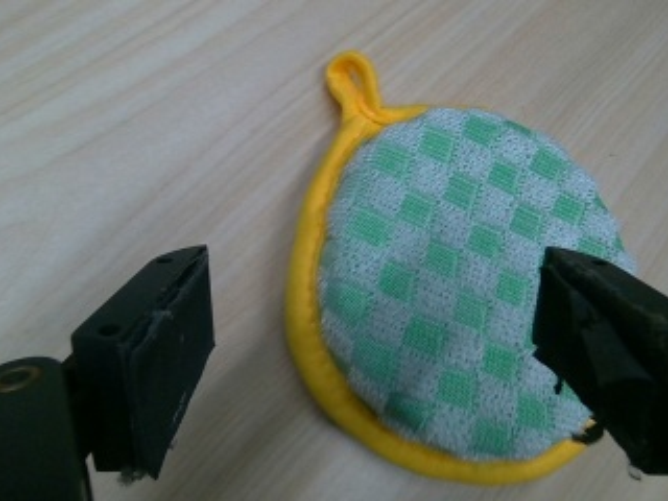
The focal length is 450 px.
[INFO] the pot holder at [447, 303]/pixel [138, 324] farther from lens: the pot holder at [447, 303]
